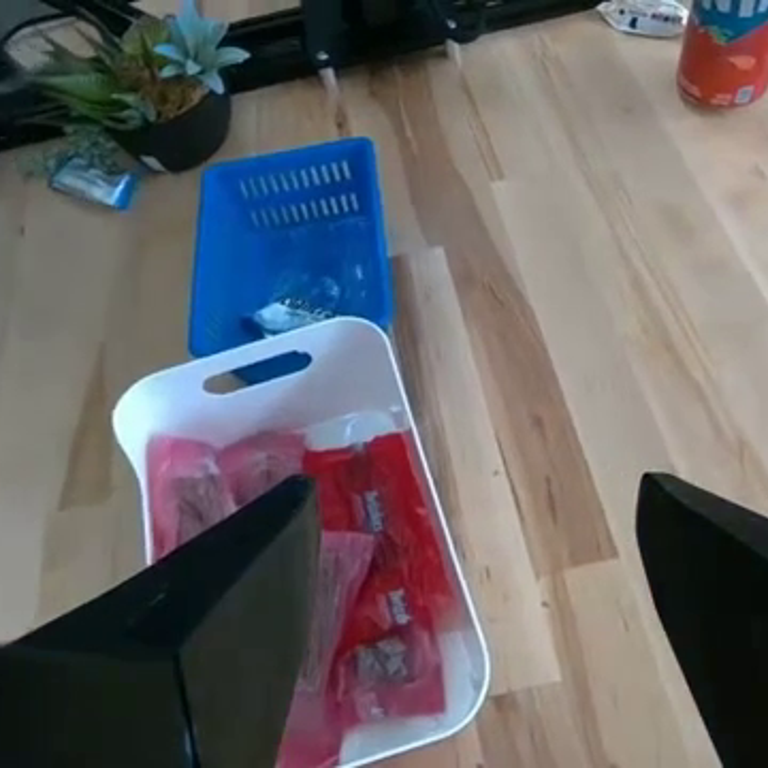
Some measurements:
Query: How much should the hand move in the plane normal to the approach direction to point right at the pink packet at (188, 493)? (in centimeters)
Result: Go 13.5 cm to the left and 12.6 cm down.
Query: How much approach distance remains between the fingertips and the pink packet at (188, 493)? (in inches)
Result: Approximately 8.9 in.
